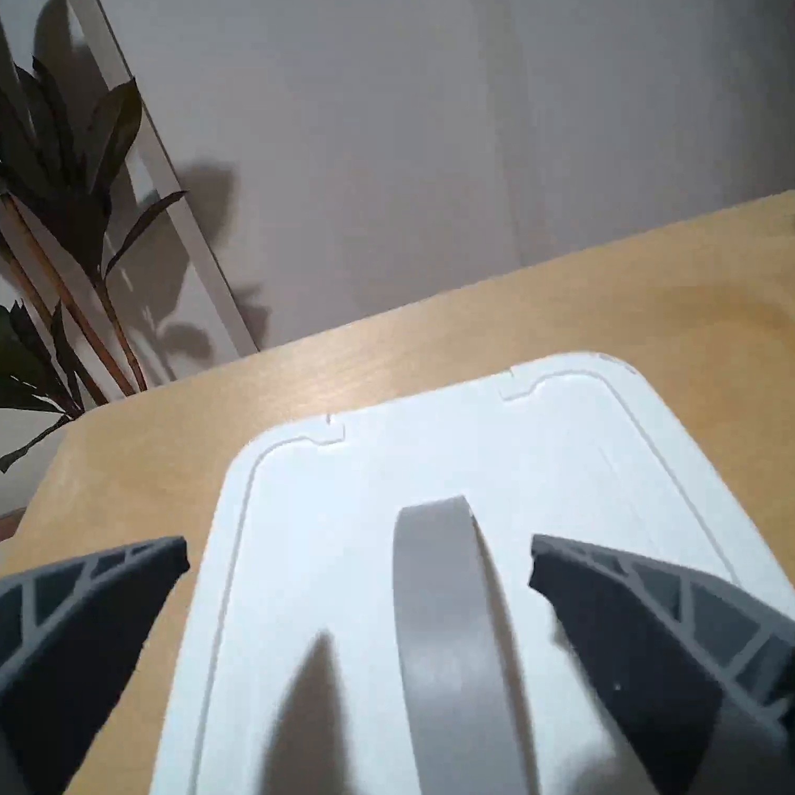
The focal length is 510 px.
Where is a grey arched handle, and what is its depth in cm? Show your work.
Pixel: (460, 648)
Edge pixels: (406, 716), (519, 695)
Apparent size = sqrt((519 - 406)^2 + (716 - 695)^2) = 115 px
Actual size: about 2.6 cm
Distance = focal length * actual size / apparent size = 510 * 2.6 / 115 = 11.5 cm
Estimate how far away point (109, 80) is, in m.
0.925
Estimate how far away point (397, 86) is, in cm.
115.0
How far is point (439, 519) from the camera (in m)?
0.158
